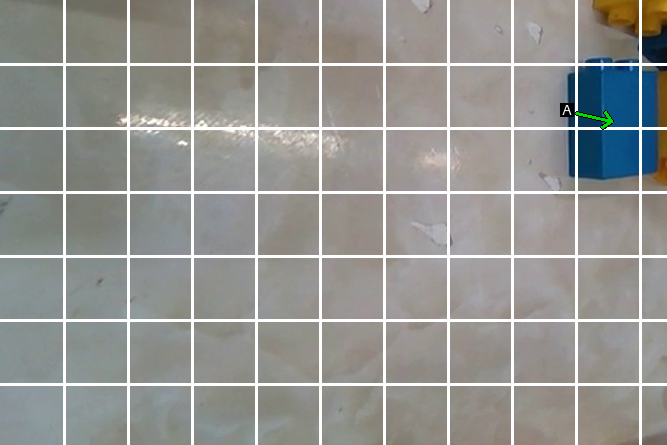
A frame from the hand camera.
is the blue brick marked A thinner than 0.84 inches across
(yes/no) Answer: No.
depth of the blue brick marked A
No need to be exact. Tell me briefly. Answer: Approximately 8 inches.
